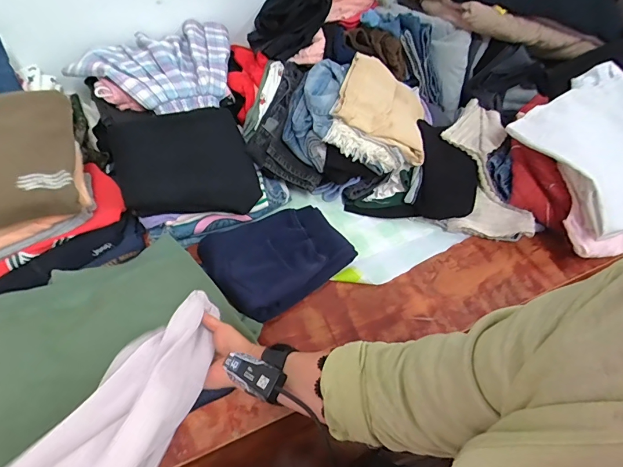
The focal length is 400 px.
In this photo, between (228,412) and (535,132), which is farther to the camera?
(535,132)

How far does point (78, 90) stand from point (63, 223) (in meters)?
0.436

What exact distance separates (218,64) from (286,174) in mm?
293

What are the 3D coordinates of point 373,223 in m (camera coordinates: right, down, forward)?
(0.145, -0.024, 0.920)

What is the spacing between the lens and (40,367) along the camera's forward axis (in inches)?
24.42

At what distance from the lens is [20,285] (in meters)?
0.750

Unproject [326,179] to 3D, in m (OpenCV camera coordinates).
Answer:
(0.034, -0.124, 0.916)

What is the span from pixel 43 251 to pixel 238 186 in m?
0.386

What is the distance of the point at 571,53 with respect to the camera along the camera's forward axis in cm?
102.4

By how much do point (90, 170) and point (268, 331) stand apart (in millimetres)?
518

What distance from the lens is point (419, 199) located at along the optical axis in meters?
0.883

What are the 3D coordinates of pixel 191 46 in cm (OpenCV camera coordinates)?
(-28.0, -43.6, 92.2)

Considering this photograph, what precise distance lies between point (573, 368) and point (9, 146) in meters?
0.763

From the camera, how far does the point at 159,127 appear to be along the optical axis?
2.572 ft

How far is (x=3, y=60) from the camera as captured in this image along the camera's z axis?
2.468 ft

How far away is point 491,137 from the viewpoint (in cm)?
90.2

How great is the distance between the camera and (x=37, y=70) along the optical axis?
3.009 ft

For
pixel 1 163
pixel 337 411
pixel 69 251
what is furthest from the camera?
pixel 69 251

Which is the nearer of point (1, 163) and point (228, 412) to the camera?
point (1, 163)

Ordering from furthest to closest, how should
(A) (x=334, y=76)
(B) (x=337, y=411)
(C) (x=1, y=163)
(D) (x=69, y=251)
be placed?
(A) (x=334, y=76) > (D) (x=69, y=251) > (C) (x=1, y=163) > (B) (x=337, y=411)

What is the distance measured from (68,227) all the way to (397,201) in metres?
0.674

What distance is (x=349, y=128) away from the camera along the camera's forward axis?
819mm

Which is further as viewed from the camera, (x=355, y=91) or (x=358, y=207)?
(x=358, y=207)
